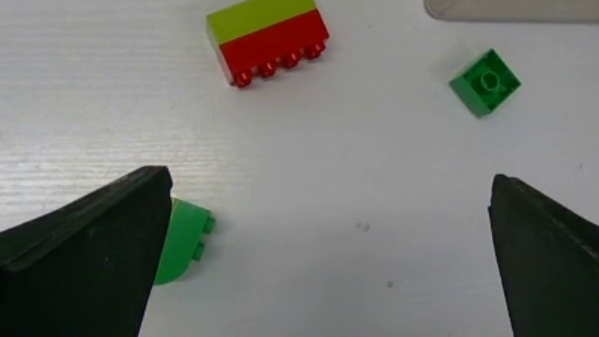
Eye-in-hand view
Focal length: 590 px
Across the image, toward the yellow-green brick @ (292, 0), which way does the green brick @ (489, 81) need to go? Left or right?

left

Is the gripper's fingertip position past the yellow-green brick @ (292, 0) after moving 80 millimeters forward? Return a boolean.

false

In screen terms, is the green brick @ (489, 81) up or down from the yellow-green brick @ (292, 0)?

down

Would going 130 millimeters forward leave the gripper's fingertips short of the green brick @ (489, 81)? Return a boolean.

true

